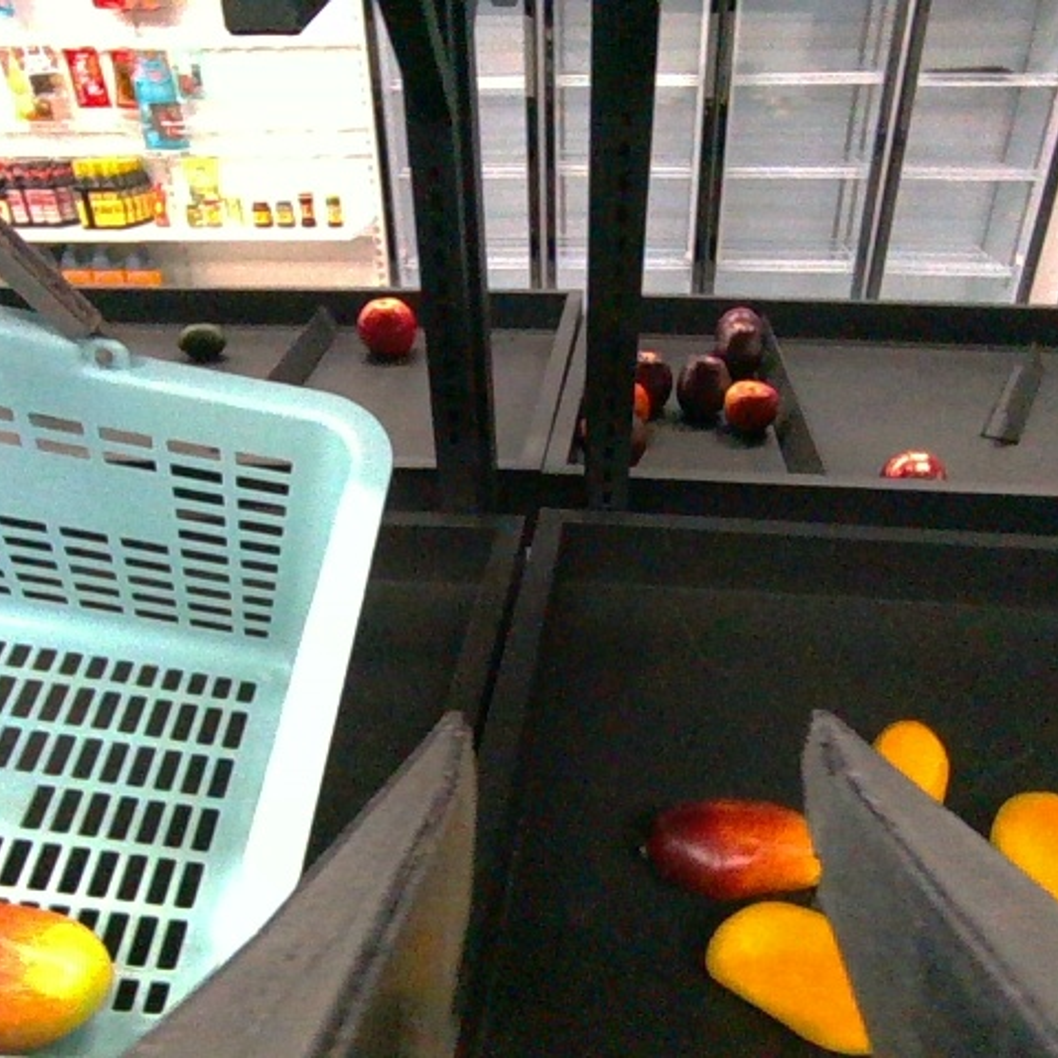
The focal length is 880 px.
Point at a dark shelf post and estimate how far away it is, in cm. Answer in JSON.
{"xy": [633, 93], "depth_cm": 68.1}
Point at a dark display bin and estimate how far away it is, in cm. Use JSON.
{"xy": [677, 644], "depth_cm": 79.5}
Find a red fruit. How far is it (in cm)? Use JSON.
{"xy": [728, 847], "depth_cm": 55.1}
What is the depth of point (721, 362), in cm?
118.3
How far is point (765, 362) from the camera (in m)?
1.261
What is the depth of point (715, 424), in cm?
115.7
